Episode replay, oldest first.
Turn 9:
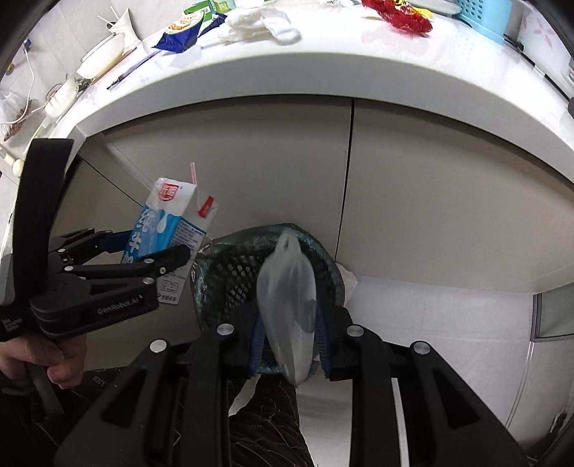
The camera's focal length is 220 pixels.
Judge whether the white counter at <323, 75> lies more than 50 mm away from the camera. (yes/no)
yes
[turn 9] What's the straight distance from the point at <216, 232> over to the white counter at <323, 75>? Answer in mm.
The distance of the point at <216, 232> from the white counter at <323, 75> is about 590 mm.
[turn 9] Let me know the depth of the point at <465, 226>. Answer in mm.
The depth at the point at <465, 226> is 281 mm.
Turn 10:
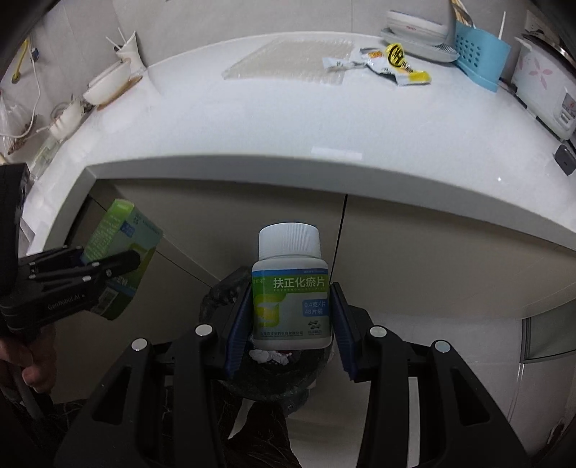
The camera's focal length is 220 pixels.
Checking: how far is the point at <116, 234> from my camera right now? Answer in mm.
By my estimate, the point at <116, 234> is 142 mm from the camera.
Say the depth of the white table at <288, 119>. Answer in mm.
The picture puts the white table at <288, 119> at a depth of 194 mm.
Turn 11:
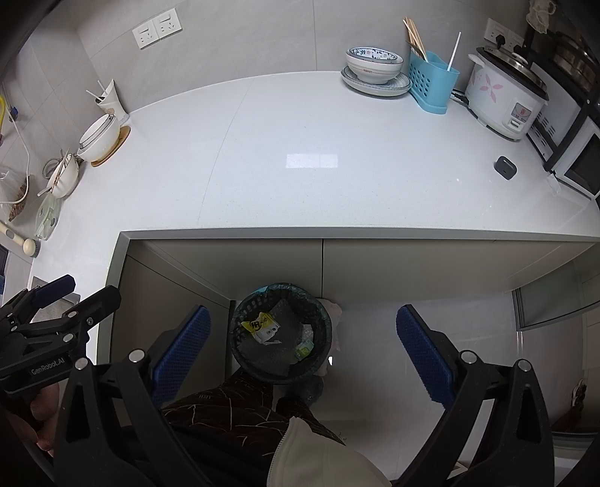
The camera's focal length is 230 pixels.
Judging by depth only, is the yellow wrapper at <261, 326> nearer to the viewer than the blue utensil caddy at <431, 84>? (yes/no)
no
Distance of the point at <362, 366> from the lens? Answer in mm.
Along the camera's viewing axis, the point at <362, 366> is 965 mm out.
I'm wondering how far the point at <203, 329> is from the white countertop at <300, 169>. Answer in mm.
The vector from the white countertop at <300, 169> to the point at <203, 329> has a length of 338 mm.
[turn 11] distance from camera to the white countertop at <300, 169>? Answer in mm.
From the lens, the white countertop at <300, 169> is about 384 mm away.
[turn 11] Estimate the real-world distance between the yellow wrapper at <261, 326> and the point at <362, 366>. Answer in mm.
A string stretched from the yellow wrapper at <261, 326> to the point at <362, 366> would measure 632 mm.
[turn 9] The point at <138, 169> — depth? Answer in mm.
The estimated depth of the point at <138, 169> from the camera is 346 mm.
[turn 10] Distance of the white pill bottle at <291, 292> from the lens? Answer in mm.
The white pill bottle at <291, 292> lies at roughly 99 mm from the camera.
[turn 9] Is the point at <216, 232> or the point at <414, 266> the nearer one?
Measured from the camera, the closer of the point at <216, 232> and the point at <414, 266> is the point at <414, 266>.
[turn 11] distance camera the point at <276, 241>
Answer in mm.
Relative to the camera, the point at <276, 241> sits at a depth of 426 mm.
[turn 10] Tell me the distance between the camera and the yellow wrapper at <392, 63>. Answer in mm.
Looking through the camera, the yellow wrapper at <392, 63> is about 237 mm away.
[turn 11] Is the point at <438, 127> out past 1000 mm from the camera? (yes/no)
no
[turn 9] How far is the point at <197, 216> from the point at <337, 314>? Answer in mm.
The point at <337, 314> lies at a distance from the point at <197, 216> of about 142 mm.
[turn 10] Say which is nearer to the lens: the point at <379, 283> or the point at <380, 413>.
The point at <379, 283> and the point at <380, 413> differ in depth, and the closer of them is the point at <380, 413>.
